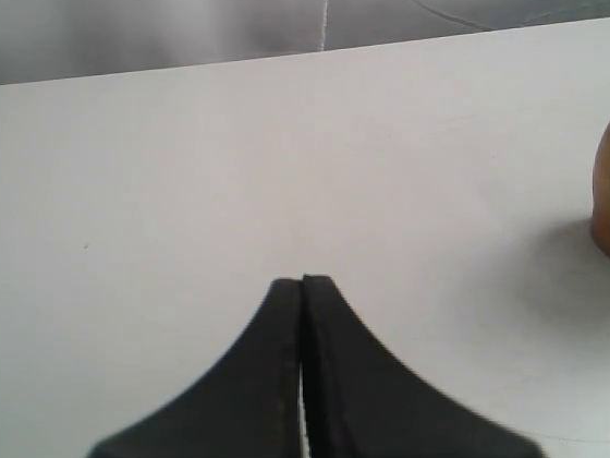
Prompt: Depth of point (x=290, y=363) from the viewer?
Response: It's about 82 mm away.

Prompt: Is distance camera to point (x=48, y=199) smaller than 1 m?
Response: Yes

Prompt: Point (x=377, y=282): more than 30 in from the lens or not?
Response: No

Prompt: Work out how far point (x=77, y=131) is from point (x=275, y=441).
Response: They're about 525 mm apart.

